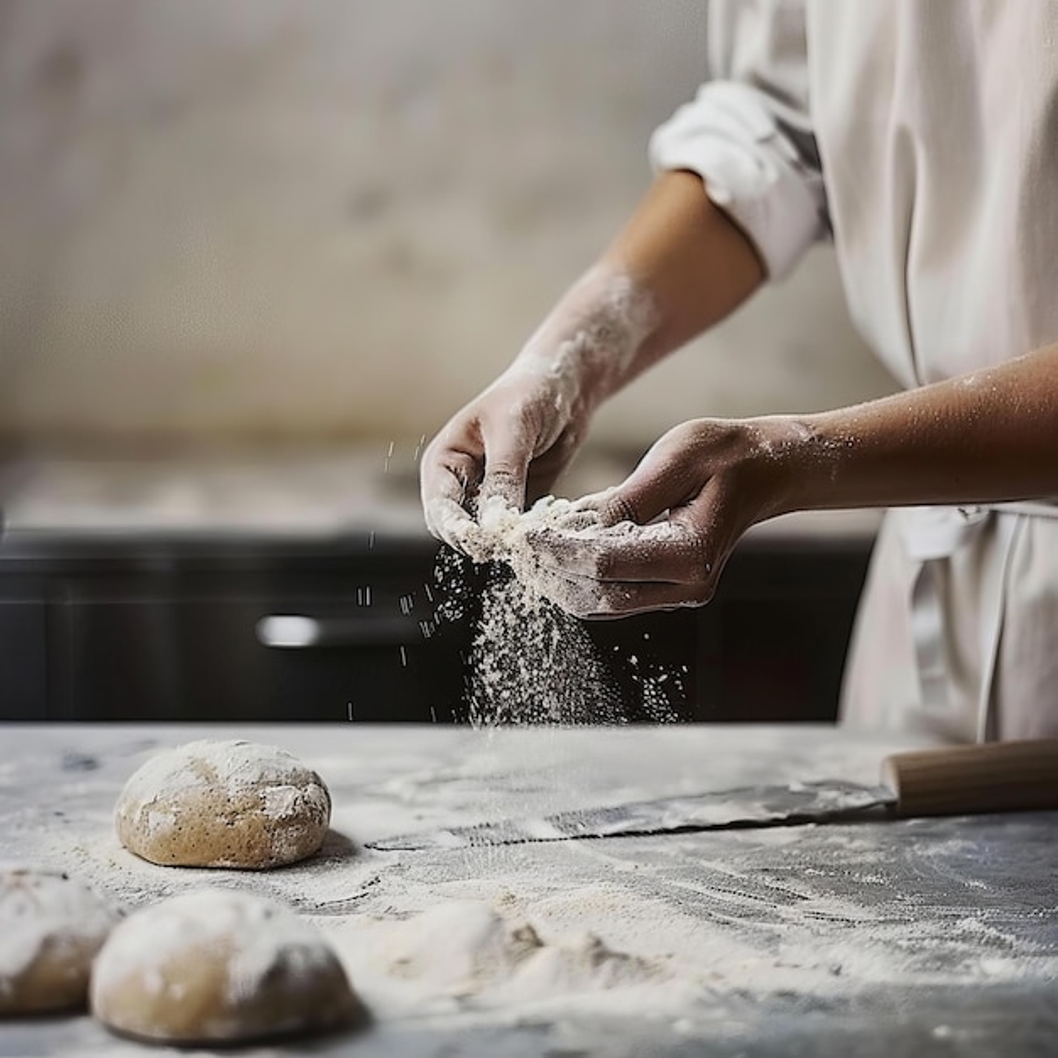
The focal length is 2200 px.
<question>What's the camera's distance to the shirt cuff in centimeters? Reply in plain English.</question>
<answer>Around 125.3 cm.</answer>
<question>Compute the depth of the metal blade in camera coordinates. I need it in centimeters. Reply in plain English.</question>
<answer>Looks like 107.8 cm.</answer>
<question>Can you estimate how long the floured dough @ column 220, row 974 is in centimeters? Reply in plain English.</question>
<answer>close to 9.3 cm</answer>
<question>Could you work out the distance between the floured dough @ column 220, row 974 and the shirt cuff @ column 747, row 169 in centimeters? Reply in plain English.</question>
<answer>Around 62.2 cm, point to point.</answer>
